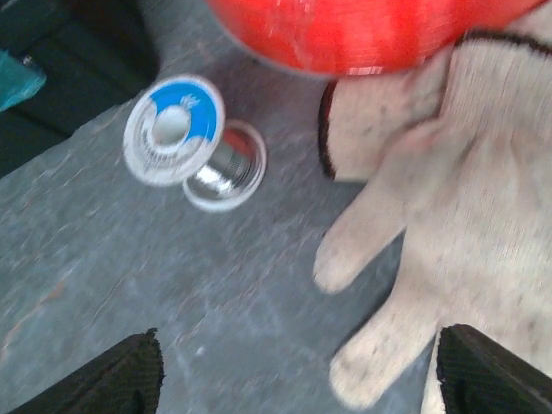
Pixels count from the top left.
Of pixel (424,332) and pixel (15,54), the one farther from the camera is pixel (15,54).
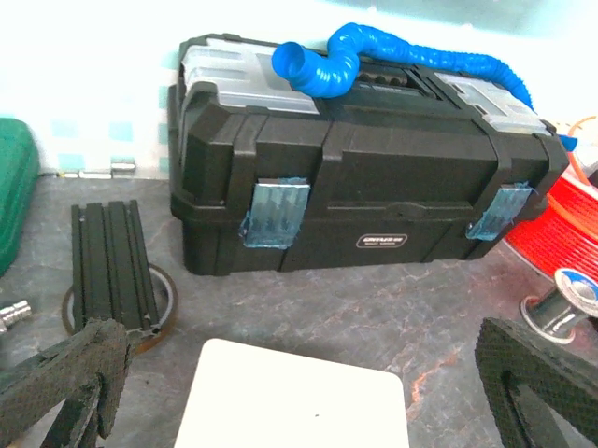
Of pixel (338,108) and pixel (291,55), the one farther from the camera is pixel (338,108).
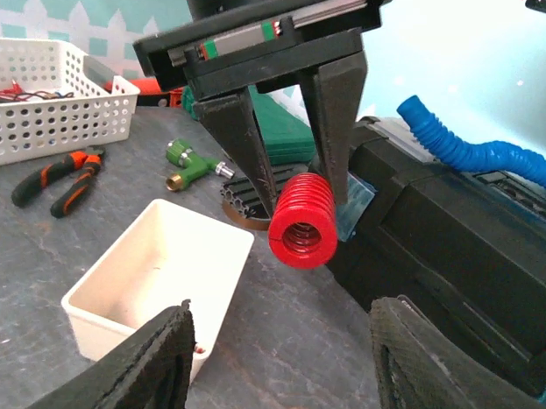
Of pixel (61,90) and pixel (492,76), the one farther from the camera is pixel (61,90).
